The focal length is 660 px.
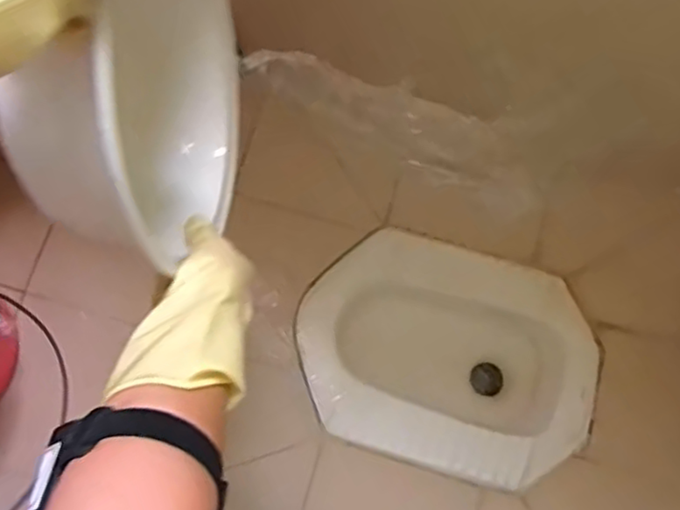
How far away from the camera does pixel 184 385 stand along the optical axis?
399 mm

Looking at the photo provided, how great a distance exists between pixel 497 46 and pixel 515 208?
57.1 cm

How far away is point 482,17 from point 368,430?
0.74m

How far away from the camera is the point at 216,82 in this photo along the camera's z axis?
0.62 metres

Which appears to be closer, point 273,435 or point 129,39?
point 129,39

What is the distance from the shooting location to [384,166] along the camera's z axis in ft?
4.39

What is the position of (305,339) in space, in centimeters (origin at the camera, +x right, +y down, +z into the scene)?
(-6.5, 16.1, 125.9)

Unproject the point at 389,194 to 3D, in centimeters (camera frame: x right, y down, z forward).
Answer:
(10.1, -12.1, 134.8)

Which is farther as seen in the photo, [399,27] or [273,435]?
[273,435]

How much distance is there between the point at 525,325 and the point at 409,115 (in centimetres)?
66.8

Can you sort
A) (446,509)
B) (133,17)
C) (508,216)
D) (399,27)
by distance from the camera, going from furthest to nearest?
(508,216) > (446,509) > (399,27) > (133,17)

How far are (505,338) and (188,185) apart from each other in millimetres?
898

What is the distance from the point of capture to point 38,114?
44.4 cm

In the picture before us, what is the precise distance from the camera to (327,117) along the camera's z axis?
1.27 metres

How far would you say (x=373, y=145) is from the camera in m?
1.31

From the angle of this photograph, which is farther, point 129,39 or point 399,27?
point 399,27

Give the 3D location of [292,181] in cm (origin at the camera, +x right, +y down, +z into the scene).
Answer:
(-9.2, -14.2, 128.9)

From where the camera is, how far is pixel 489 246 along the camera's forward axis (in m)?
1.36

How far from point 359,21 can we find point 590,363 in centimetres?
77.6

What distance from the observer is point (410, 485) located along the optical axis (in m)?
1.20

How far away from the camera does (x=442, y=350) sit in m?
1.37

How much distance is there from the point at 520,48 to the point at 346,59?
0.722 feet

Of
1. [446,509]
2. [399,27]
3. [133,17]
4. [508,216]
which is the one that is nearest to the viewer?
[133,17]
